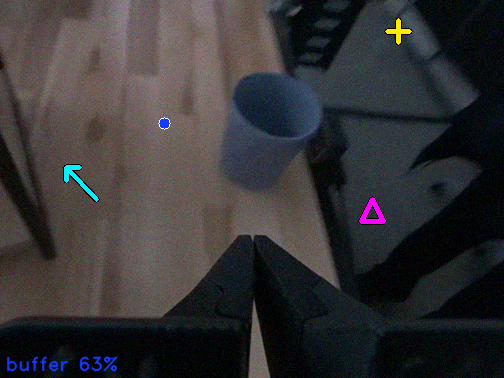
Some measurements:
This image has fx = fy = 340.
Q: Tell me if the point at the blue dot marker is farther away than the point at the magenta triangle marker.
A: No
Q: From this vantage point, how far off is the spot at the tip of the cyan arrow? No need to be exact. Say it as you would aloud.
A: Thirty-four centimetres
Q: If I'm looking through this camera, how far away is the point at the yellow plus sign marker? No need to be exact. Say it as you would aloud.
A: Two hundred forty-nine centimetres
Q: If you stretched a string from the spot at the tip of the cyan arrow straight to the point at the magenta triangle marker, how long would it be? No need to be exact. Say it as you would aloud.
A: One hundred thirty-six centimetres
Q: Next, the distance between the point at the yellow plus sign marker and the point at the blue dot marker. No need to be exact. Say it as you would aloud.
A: Two hundred sixty centimetres
